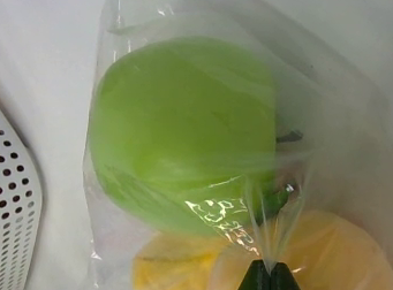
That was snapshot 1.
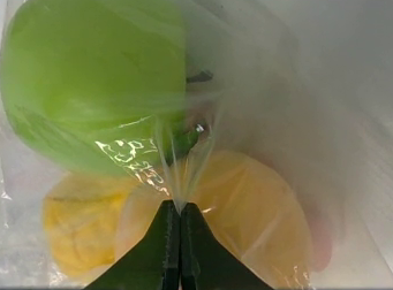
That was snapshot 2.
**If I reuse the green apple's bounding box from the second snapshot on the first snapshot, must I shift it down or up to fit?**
down

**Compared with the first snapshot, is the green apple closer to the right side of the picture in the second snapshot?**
no

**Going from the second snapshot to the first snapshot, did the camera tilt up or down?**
up

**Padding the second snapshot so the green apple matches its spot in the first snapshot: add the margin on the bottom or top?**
top

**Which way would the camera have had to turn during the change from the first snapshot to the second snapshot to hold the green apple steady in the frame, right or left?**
left

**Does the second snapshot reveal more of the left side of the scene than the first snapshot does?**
no

